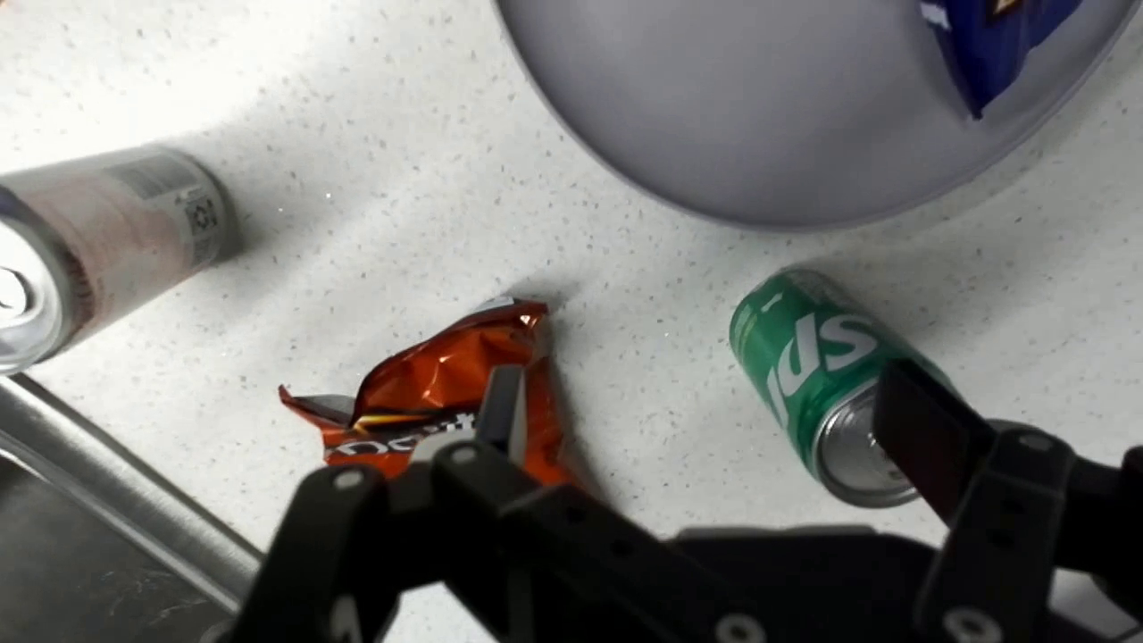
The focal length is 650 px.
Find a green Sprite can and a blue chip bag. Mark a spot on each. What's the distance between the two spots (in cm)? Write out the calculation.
Green Sprite can: pixel (811, 345), depth: about 24.1 cm
Blue chip bag: pixel (989, 29), depth: about 23.3 cm
Offset in the image plane: about 12.8 cm
Depth offset = 24.1 - 23.3 = 0.8 cm
Distance = sqrt(offset in the image plane^2 + depth offset^2) = sqrt(12.8^2 + 0.8^2) = 12.8 cm
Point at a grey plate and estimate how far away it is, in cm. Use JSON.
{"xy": [771, 108], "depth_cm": 27.5}
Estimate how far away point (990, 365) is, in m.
0.330
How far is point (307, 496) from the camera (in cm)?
10.1
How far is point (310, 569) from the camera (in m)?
0.085
